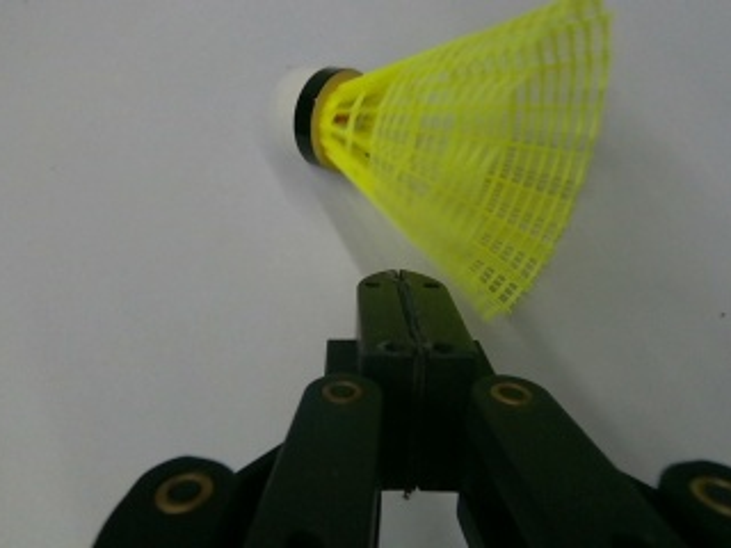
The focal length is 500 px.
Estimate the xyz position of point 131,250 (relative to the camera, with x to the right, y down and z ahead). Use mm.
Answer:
(-72, -7, 150)

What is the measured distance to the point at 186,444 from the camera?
0.425 ft

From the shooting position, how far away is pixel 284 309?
136mm

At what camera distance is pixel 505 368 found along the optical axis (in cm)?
12.2

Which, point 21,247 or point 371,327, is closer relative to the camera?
point 371,327

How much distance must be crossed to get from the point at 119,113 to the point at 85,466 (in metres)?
0.11

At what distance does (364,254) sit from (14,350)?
0.11 m

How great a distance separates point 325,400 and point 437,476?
0.075 feet

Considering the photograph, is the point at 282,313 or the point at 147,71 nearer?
the point at 282,313

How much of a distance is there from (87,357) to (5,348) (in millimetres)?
30

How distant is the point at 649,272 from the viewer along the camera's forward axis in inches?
4.87

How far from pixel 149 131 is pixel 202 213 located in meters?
0.04

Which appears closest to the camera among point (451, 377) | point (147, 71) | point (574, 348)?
point (451, 377)

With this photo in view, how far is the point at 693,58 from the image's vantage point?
14.0 centimetres

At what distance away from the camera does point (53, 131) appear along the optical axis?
16.9 cm

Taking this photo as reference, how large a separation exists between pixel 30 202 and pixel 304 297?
104mm

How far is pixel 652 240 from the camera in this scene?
0.413 ft

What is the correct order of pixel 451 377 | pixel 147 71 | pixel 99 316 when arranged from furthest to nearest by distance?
pixel 147 71, pixel 99 316, pixel 451 377

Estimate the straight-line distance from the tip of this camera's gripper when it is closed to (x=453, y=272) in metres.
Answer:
0.03

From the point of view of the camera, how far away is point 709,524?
5.1cm

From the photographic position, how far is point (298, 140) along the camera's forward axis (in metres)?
0.14

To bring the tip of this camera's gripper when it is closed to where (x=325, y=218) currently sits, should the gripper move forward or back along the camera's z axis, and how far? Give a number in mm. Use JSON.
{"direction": "forward", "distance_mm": 30}

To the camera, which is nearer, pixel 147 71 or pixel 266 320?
pixel 266 320

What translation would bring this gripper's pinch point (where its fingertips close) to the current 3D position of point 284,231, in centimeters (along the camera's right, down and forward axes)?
(-2.8, -1.9, 3.1)

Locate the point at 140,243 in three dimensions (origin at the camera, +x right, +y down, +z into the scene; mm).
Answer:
(-69, -9, 150)

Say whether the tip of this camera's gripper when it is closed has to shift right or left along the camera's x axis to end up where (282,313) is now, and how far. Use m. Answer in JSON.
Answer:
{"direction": "left", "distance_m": 0.027}

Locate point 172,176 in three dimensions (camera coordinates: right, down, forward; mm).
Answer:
(-61, -31, 155)
